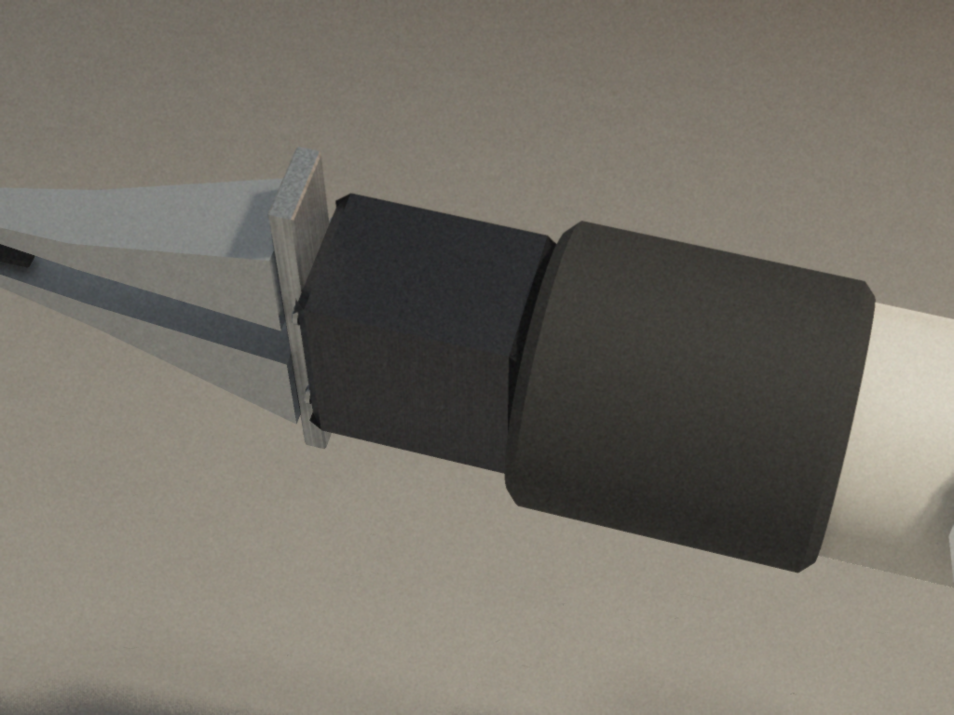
Prompt: i need the depth for the surface at x=726, y=38
(Unit: centimeters) Leave out the unit.
Response: 227.0

Prompt: Estimate the distance that separates the surface at x=471, y=108 and the surface at x=719, y=656. (Unit: centimeters) Leave out the unit.
Response: 111.9

Prompt: Guess how far the surface at x=85, y=683 is from the lens. (Unit: centimeters) Leave out the unit.
Response: 70.1

Prompt: Less than 40 centimeters from the camera: is that where the surface at x=43, y=690 is? (Y/N)
Response: N.

Prompt: Depth to the surface at x=719, y=656, please. (Unit: centimeters) Leave out the unit.
Response: 74.1

